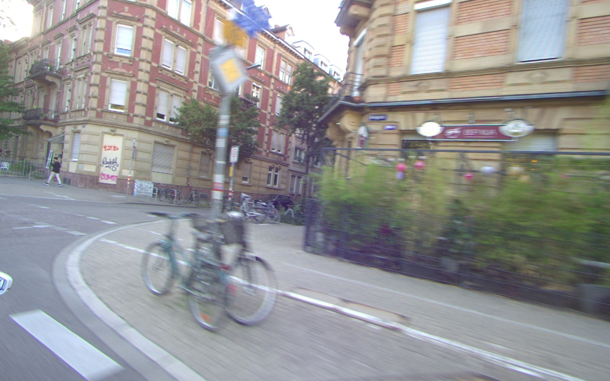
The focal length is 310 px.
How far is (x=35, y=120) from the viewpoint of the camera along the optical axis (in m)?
23.9

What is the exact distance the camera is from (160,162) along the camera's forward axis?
22.7 meters

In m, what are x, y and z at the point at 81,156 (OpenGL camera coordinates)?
(-14.97, 2.77, -20.87)

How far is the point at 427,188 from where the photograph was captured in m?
6.42

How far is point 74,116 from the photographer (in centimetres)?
2192

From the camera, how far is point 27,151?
91.4 feet

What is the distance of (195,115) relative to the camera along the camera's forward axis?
20250mm

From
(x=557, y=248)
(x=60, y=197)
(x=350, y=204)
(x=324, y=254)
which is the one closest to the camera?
(x=557, y=248)

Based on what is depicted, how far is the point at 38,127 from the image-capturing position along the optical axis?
24674mm

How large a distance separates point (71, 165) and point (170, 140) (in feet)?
22.6

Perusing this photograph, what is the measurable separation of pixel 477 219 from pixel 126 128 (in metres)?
21.8

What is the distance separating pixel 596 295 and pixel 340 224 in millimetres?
4600

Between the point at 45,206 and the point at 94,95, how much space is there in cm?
1193

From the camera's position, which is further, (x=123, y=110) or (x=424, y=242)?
(x=123, y=110)

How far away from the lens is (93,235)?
7.44m

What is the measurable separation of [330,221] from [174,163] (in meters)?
19.3

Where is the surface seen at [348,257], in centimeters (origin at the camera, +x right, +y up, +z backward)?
(96, -131, -727)

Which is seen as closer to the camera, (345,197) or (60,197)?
(345,197)

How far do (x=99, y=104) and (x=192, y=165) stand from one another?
7.09 m

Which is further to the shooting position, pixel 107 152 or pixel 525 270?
pixel 107 152

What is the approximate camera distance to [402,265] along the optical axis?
6.68 metres

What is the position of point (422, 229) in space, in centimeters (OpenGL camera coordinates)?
(237, -61, -643)

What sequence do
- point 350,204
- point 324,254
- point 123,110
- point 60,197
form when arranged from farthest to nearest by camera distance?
point 123,110 → point 60,197 → point 324,254 → point 350,204
